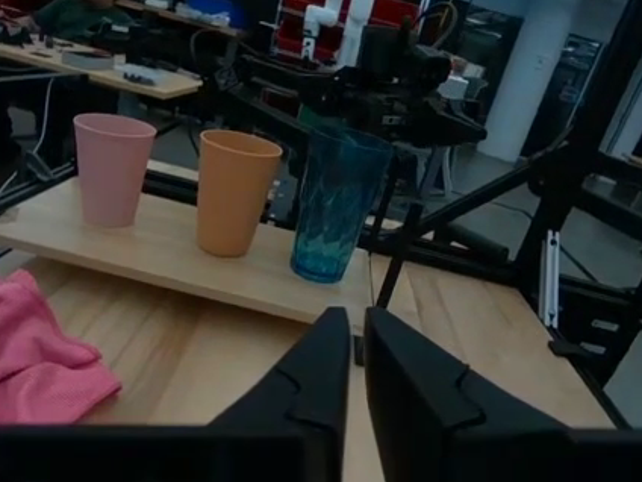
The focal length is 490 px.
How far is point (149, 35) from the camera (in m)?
2.21
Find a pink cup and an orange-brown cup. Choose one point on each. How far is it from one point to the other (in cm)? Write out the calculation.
Pink cup: at (112, 137), depth ≈ 48.7 cm
Orange-brown cup: at (236, 155), depth ≈ 47.5 cm
Difference across the image ≈ 12.8 cm
Depth difference = 48.7 - 47.5 = 1.2 cm
Total distance = √(difference across the image² + depth difference²) = √(12.8² + 1.2²) = 12.9 cm
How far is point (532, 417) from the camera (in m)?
0.06
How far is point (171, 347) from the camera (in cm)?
44.7
